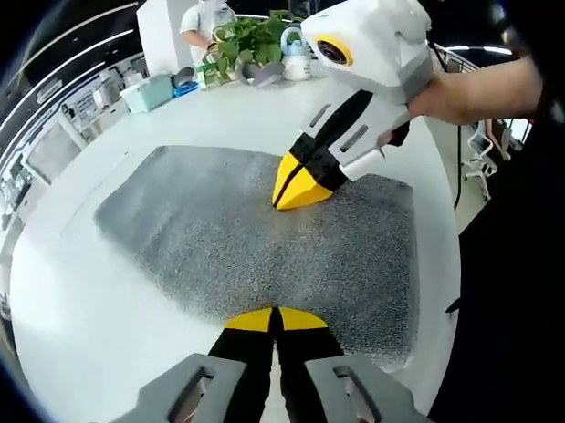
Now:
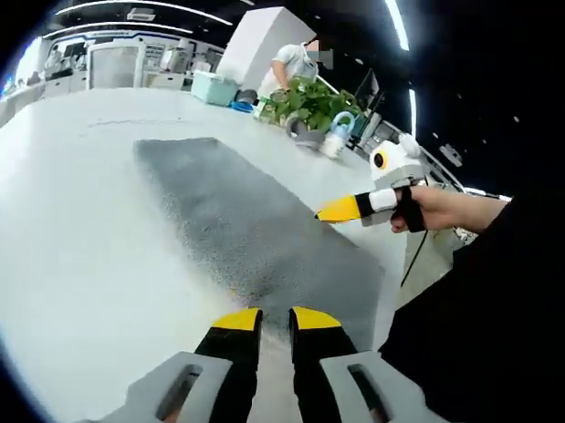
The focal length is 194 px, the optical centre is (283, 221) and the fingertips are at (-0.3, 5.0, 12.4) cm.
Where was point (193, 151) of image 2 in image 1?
[143, 181]
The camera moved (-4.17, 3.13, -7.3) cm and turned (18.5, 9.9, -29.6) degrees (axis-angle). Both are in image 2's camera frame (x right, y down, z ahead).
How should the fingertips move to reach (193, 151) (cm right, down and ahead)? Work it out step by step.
Match in image 1: (143, 181)
Lens distortion: too large to triangulate
Depth ≈ 26.6 cm
Right of the camera ≈ -14.1 cm
Down from the camera ≈ -11.0 cm
Offset = (right, down, depth) − fingertips = (-14.1, -11.0, 26.6) − (-0.3, 5.0, 12.4) = (-13.8, -16.0, 14.2) cm
Between the fingers? no
